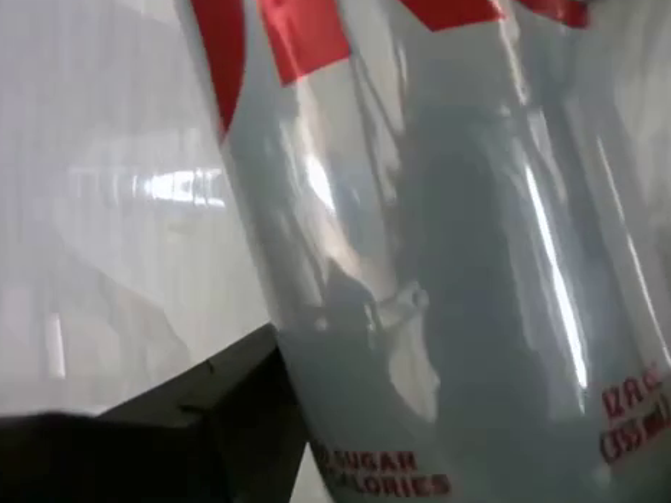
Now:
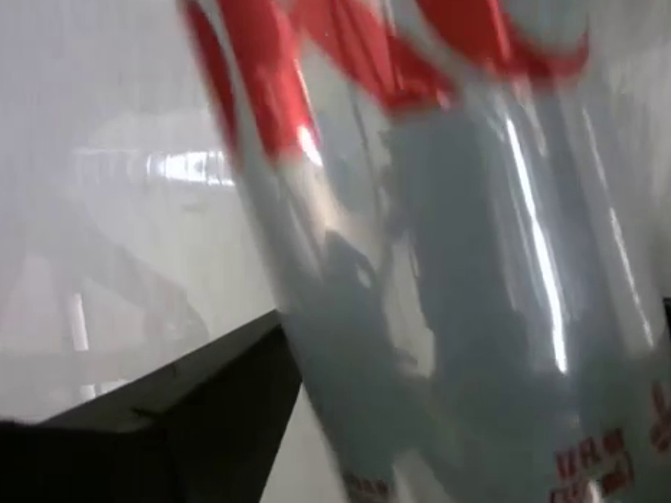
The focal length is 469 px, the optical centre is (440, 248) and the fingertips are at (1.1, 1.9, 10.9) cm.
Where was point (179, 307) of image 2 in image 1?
[157, 330]
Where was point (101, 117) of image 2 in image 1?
[91, 137]
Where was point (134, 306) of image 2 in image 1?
[111, 330]
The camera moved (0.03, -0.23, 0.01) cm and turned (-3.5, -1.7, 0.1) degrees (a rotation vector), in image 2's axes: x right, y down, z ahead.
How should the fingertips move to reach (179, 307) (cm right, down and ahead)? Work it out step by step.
In image 1: (157, 330)
Lens distortion: small
Corrected for the turn = (157, 330) rotated by (3.5, 1.7, -0.1) degrees = (178, 300)
Shift in y = 300 - 307 = -7 px, too small to triangulate
Estimated depth ≈ 15.4 cm
Right of the camera = (x - centre x) × depth / focal length = (179 - 440) × 15.4 / 469 = -8.6 cm
Down from the camera = (y - centre y) × depth / focal length = (307 - 248) × 15.4 / 469 = 1.9 cm
Offset = (right, down, depth) - fingertips = (-8.6, 1.9, 15.4) - (1.1, 1.9, 10.9) = (-9.7, 0.0, 4.5) cm
Would closing now pinch that exact spot? no
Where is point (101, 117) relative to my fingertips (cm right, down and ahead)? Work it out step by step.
In image 1: (91, 137)
Lens distortion: small
Corrected for the turn = (91, 137) rotated by (3.5, 1.7, -0.1) degrees = (107, 110)
Shift in y = 110 - 117 = -7 px, too small to triangulate
Estimated depth ≈ 14.9 cm
Right of the camera = (x - centre x) × depth / focal length = (101 - 440) × 14.9 / 469 = -10.8 cm
Down from the camera = (y - centre y) × depth / focal length = (117 - 248) × 14.9 / 469 = -4.2 cm
Offset = (right, down, depth) - fingertips = (-10.8, -4.2, 14.9) - (1.1, 1.9, 10.9) = (-11.9, -6.1, 4.0) cm
Would closing now pinch that exact spot? no
